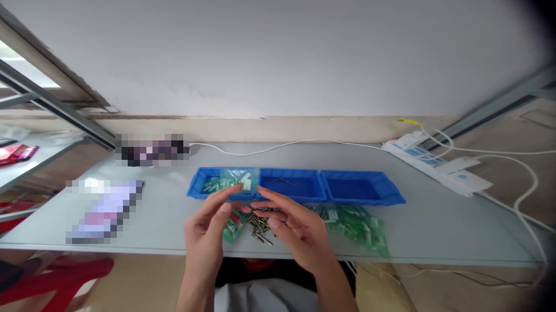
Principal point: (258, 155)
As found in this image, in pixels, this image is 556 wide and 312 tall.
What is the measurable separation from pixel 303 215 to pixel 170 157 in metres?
0.41

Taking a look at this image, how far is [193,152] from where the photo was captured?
0.44 m

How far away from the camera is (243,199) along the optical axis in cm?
30.9

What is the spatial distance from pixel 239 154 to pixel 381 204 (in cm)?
39.9

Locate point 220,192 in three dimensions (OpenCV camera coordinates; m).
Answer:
(-0.060, 0.078, 0.216)

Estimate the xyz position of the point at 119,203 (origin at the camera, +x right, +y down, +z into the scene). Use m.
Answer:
(-0.346, 0.161, 0.342)

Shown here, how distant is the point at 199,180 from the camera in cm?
34.1

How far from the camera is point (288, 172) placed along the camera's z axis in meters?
0.35

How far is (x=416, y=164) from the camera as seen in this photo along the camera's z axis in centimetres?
38.6

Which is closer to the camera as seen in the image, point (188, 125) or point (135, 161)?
point (135, 161)

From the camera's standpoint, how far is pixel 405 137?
41.7cm

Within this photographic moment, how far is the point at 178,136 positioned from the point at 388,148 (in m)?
0.68

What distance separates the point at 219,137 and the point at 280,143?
0.23m

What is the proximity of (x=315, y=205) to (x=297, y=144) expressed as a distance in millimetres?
270

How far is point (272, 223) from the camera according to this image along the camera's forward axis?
183 millimetres

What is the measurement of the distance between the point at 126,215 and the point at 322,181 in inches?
19.96

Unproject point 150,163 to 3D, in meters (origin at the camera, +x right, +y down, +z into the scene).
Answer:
(-0.309, 0.029, 0.391)

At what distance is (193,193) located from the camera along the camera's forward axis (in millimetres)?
308

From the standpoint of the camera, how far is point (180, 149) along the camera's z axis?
0.42 m
